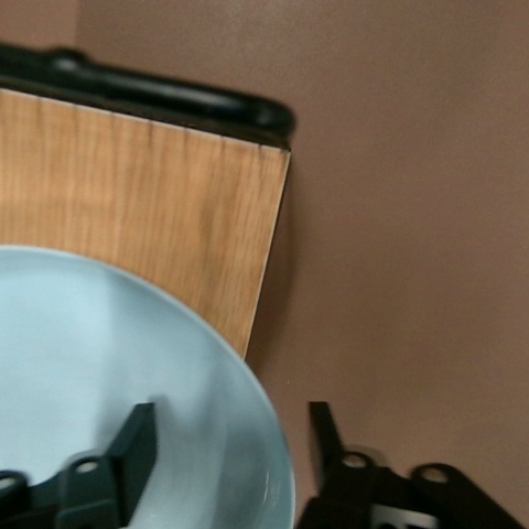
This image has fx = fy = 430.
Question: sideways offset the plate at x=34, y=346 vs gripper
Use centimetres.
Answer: Left by 7.3 cm

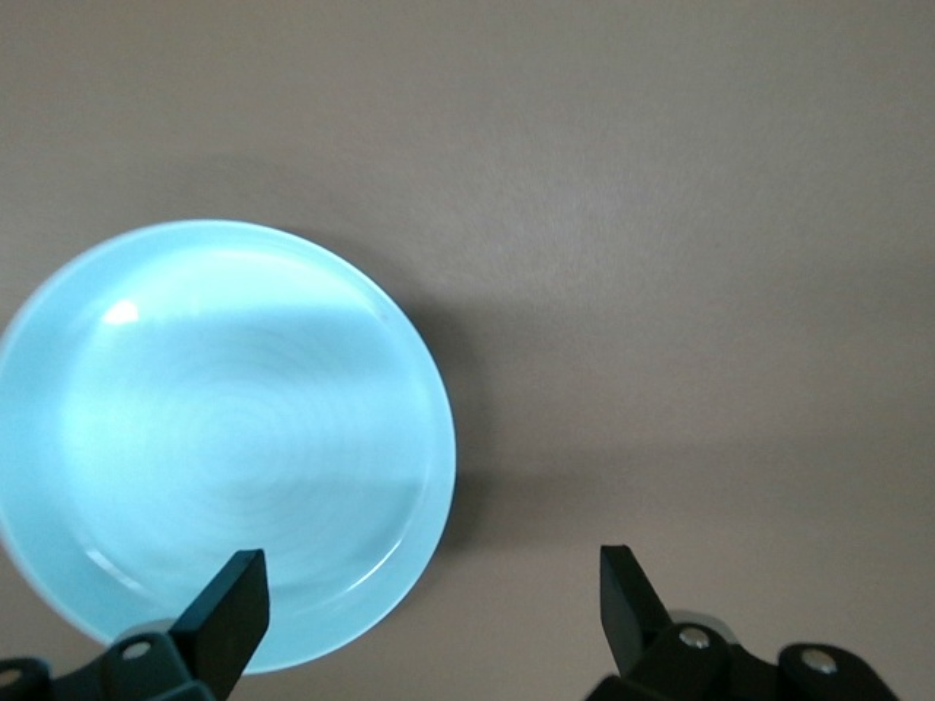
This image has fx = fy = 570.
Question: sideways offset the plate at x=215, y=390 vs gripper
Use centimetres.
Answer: Left by 9.7 cm

